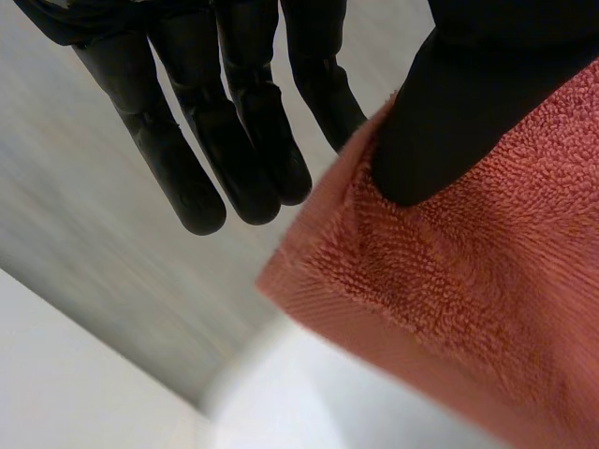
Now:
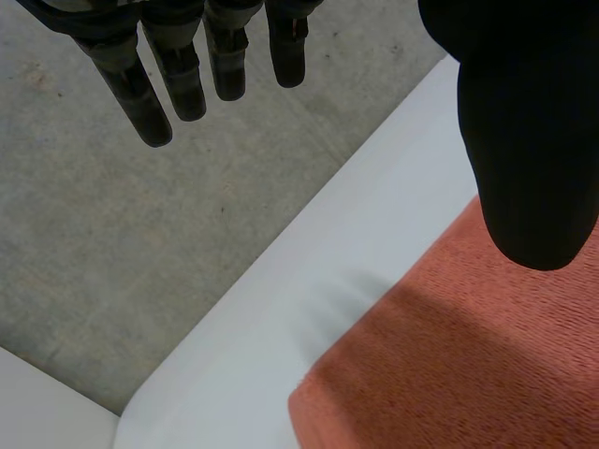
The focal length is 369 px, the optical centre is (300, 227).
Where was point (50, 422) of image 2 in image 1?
[140, 407]
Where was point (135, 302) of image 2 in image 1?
[216, 290]
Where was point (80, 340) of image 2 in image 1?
[161, 326]
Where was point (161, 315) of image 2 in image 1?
[240, 304]
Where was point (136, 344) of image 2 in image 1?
[214, 333]
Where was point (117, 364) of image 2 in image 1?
[195, 352]
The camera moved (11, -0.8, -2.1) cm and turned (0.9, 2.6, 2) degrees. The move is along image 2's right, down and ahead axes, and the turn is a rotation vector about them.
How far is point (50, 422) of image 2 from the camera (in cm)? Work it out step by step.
Match in image 1: (140, 407)
Lens distortion: small
Without the rotation = (140, 407) rotated by (-0.9, -2.6, -2) degrees = (125, 424)
Disparity in x = 125 - 50 = 75 px
Pixels from centre = 125 - 300 = -175 px
Depth = (focal length · move right - pixels from centre · move ahead) / disparity = (369 · 11 - (-175) · (-2.1)) / 75 = (4059 - 367.5) / 75 = 3691.5 / 75 = 49.2 cm
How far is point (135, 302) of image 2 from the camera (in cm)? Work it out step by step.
Match in image 1: (216, 290)
Lens distortion: small
Without the rotation = (216, 290) rotated by (-0.9, -2.6, -2) degrees = (200, 300)
Disparity in x = 200 - 135 = 65 px
Pixels from centre = 200 - 300 = -100 px
Depth = (focal length · move right - pixels from centre · move ahead) / disparity = (369 · 11 - (-100) · (-2.1)) / 65 = (4059 - 210) / 65 = 3849 / 65 = 59.2 cm
